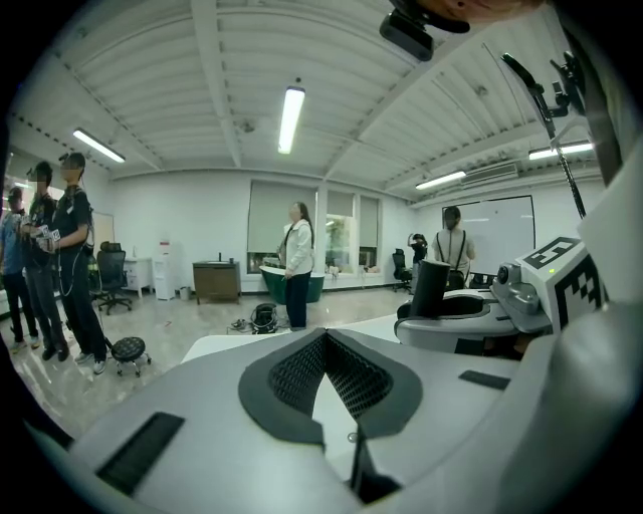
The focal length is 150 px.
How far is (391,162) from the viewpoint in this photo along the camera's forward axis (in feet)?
8.88

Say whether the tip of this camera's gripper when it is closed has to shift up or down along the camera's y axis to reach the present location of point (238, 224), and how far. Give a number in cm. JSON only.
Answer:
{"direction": "up", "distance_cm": 70.9}

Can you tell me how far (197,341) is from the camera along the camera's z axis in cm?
58.0

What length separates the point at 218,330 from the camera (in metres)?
1.60

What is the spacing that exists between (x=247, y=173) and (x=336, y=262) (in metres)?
2.97

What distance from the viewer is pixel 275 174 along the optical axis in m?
3.14

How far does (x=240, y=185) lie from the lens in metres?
2.90

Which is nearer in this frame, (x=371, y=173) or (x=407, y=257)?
(x=371, y=173)

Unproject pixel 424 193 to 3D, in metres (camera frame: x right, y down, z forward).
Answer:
(3.034, -1.859, 3.898)

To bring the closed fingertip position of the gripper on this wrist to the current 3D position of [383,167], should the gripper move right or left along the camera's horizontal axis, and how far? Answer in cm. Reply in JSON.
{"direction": "right", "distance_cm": 130.5}

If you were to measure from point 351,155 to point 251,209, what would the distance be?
2.35 metres

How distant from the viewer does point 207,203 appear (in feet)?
8.76

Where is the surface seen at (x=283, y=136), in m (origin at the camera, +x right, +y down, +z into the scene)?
(-0.518, -1.570, 1.671)

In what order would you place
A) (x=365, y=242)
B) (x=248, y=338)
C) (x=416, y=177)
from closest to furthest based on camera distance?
(x=248, y=338), (x=416, y=177), (x=365, y=242)

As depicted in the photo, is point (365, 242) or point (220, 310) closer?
point (220, 310)

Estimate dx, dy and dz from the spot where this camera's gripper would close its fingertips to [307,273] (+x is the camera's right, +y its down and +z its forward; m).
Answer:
(-0.177, 0.153, 1.559)

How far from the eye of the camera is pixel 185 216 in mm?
2495

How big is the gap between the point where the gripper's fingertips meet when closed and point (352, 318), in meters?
2.49

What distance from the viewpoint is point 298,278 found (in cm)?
163.1

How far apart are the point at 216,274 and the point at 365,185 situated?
150.65 inches

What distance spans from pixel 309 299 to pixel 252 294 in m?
1.30

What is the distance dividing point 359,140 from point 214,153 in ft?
8.78

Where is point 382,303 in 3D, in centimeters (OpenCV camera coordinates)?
(123.3, 102.0, 298.6)

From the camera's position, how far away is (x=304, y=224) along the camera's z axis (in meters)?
1.63

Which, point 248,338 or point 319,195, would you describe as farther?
point 319,195

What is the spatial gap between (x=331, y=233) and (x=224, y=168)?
9.175 ft

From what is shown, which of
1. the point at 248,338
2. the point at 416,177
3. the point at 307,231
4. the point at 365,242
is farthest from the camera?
the point at 365,242
